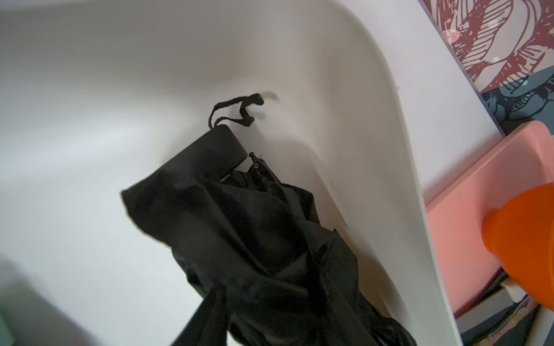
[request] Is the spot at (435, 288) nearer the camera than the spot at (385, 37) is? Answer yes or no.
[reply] yes
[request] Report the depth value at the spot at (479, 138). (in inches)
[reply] roughly 8.7 inches
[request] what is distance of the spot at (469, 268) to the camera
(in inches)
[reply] roughly 8.0 inches
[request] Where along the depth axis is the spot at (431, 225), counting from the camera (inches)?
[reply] roughly 7.4 inches
